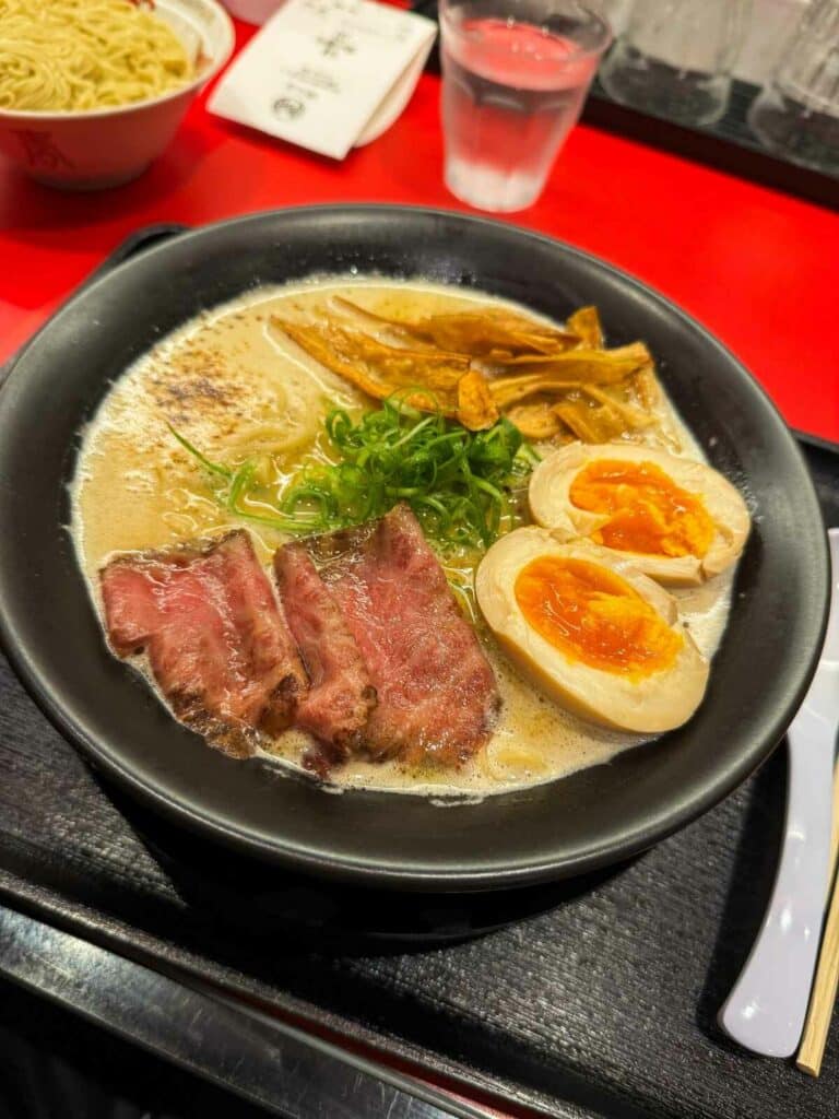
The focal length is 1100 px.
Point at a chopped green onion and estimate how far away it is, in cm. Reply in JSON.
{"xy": [394, 472], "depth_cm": 26.9}
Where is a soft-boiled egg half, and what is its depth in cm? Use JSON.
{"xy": [592, 632], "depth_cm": 24.5}
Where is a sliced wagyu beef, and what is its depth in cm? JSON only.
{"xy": [411, 642], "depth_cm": 24.2}
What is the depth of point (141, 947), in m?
0.224
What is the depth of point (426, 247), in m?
0.325
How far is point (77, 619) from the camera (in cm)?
23.3
